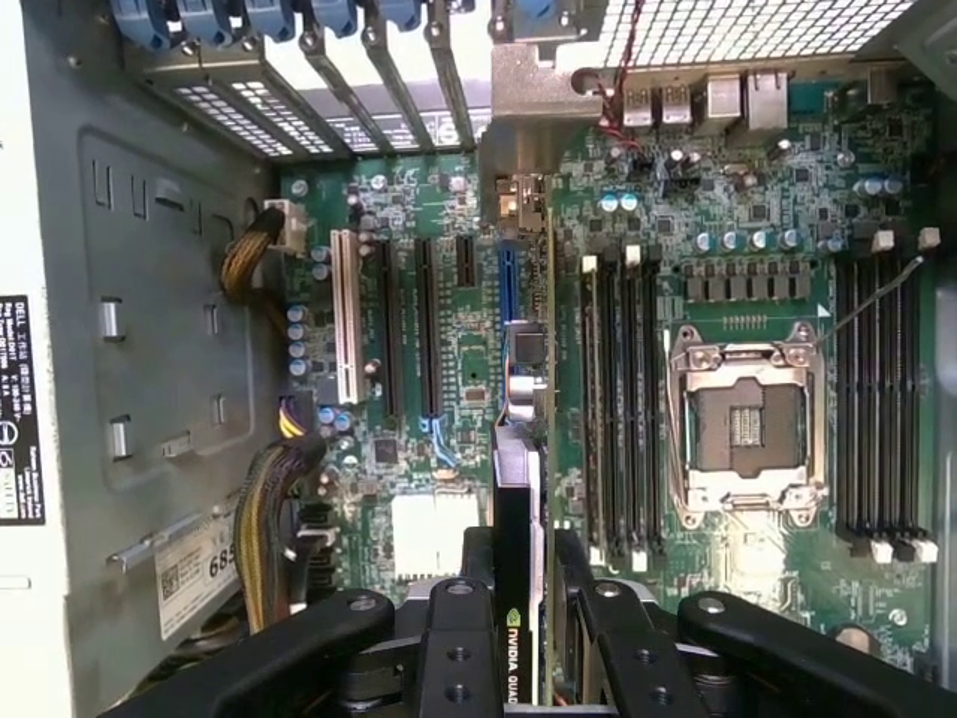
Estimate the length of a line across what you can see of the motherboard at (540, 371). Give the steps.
True size ~ 31.3 cm
Edges: (289, 369), (924, 375)
Apparent size = sqrt((924 - 289)**2 + (375 - 369)**2) = 635 px
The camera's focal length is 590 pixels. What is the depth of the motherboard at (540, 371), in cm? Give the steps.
Depth = focal length * true size / apparent size = 590 * 31.3 / 635 = 29.1 cm
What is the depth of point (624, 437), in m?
0.296
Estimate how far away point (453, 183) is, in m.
0.295
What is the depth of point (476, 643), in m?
0.090
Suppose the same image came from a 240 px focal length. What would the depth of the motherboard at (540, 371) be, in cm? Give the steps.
Depth = focal length * true size / apparent size = 240 * 31.3 / 635 = 11.8 cm
